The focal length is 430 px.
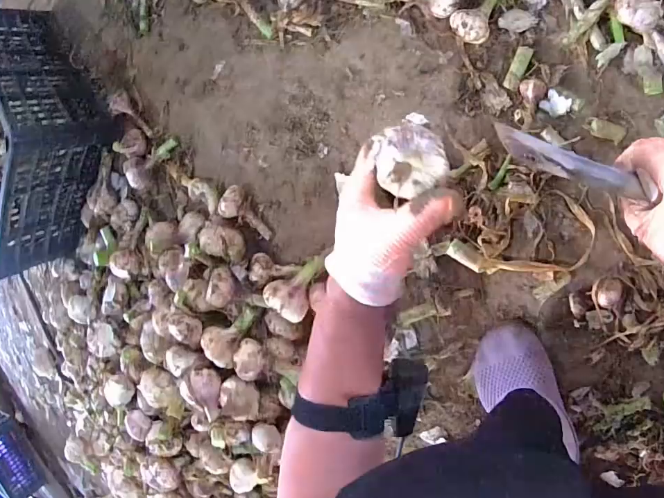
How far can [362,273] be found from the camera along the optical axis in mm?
296

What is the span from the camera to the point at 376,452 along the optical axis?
1.044 ft

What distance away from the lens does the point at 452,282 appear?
0.472 metres

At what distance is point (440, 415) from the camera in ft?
1.711

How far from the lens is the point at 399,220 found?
0.916 ft

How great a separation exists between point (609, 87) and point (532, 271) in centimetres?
21.8

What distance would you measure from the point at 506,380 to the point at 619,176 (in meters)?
0.276

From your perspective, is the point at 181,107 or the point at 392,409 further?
the point at 181,107

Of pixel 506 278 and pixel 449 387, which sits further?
pixel 449 387

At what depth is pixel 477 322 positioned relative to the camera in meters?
0.467

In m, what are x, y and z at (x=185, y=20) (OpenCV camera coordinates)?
(-0.240, -0.324, 0.544)

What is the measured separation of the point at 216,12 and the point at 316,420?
0.522 m

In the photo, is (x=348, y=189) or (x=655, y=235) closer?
(x=655, y=235)

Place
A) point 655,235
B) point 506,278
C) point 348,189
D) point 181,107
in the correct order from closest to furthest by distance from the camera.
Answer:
point 655,235, point 348,189, point 506,278, point 181,107

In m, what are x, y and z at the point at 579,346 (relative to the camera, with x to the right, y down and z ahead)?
(0.278, 0.118, 0.420)

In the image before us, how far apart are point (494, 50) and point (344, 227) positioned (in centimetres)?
26.4

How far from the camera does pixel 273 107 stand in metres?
0.514

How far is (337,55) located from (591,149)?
1.001ft

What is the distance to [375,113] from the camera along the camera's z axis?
1.511 feet

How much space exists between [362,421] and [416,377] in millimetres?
65

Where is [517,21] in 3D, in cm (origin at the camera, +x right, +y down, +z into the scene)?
(18.1, -24.2, 36.8)

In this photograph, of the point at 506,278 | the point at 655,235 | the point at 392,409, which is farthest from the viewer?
the point at 506,278

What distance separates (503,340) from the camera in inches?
17.02
